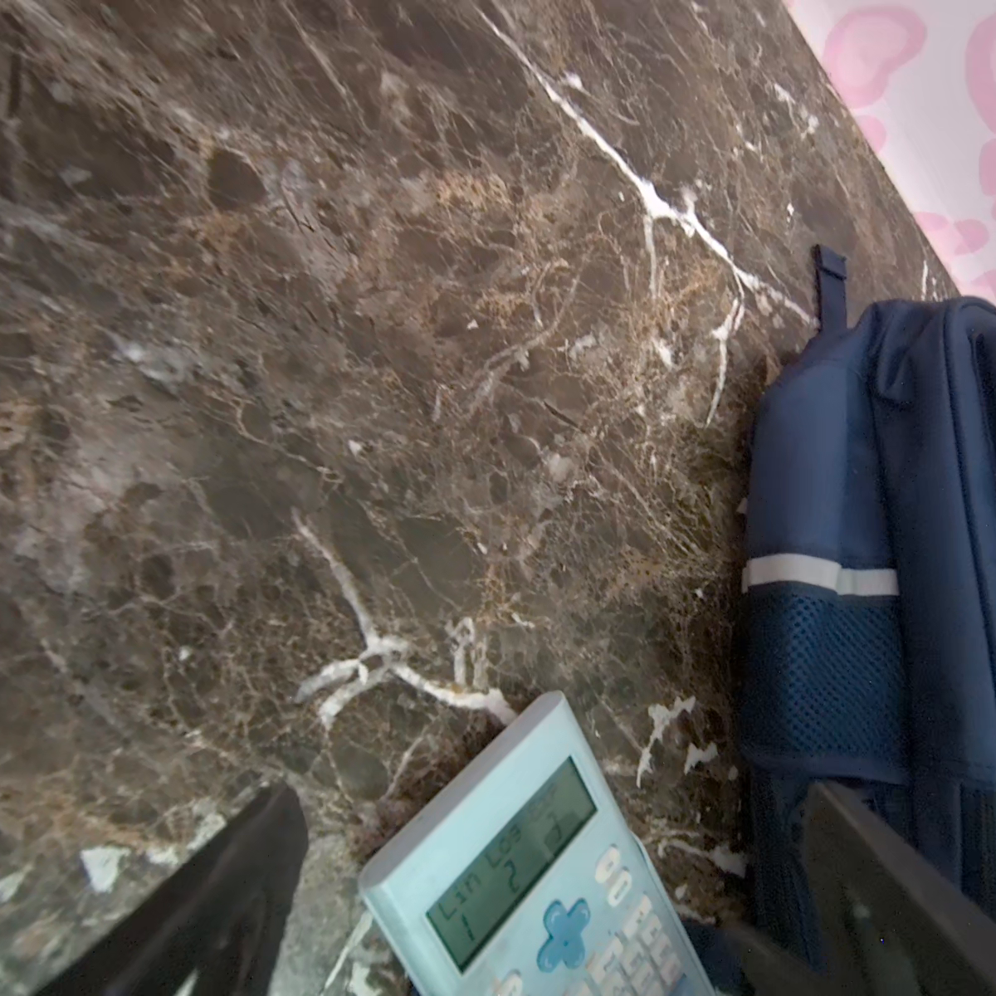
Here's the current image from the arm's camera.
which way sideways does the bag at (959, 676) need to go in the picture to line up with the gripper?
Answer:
left
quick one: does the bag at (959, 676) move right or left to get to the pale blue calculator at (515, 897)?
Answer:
left
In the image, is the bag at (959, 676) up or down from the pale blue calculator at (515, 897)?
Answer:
up
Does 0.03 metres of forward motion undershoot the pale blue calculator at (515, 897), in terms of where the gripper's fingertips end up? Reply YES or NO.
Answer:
YES
